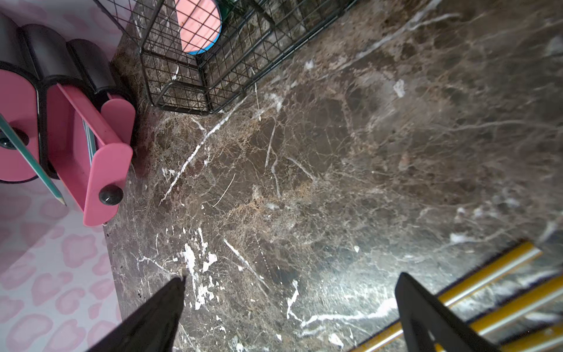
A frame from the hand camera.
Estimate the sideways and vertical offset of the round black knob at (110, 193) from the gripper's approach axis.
Shift 10.7 inches to the left and 2.9 inches down.
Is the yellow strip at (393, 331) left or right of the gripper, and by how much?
3.3 inches to the right.
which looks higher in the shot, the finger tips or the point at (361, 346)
The finger tips are higher in the shot.
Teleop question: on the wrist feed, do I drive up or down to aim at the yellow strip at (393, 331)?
Down, in the camera frame.
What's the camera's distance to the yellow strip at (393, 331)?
I'd say 6.1 inches.
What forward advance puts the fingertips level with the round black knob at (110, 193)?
Something like 8.0 inches.
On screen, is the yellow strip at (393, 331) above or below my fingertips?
In the shot, the yellow strip at (393, 331) is below the fingertips.
